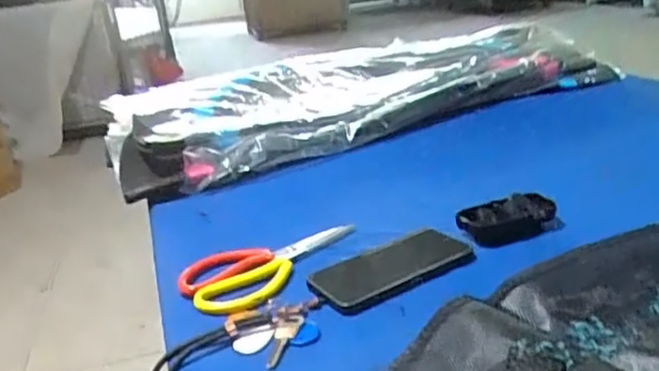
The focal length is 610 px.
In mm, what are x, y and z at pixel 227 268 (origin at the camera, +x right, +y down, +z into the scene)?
(-109, 89, 653)

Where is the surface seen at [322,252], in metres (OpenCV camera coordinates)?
(-0.007, 0.075, 0.686)

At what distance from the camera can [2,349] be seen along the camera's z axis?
186.3 centimetres

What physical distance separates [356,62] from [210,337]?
1080mm

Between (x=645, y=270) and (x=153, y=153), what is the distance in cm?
69.6

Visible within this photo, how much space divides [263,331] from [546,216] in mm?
344

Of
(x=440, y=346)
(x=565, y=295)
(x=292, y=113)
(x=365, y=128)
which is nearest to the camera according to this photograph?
(x=440, y=346)

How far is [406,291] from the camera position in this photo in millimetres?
583

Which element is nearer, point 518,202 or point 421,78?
point 518,202

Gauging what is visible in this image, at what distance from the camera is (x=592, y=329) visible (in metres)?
0.496

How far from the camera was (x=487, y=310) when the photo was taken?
1.684ft

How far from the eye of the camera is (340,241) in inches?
27.78

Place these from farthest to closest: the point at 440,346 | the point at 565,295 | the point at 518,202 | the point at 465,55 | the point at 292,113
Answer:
the point at 465,55, the point at 292,113, the point at 518,202, the point at 565,295, the point at 440,346

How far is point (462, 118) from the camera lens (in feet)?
3.705

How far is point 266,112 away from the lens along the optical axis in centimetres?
120.2

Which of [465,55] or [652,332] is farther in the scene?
[465,55]

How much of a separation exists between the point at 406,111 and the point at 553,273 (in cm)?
58.4

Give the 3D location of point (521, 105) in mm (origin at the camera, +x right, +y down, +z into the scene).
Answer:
(382, -159, 1212)

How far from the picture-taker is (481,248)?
65.6 centimetres

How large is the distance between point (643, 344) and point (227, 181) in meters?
0.620

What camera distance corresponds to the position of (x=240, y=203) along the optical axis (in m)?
0.952

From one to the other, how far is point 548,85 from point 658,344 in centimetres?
85.7

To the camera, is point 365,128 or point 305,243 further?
point 365,128
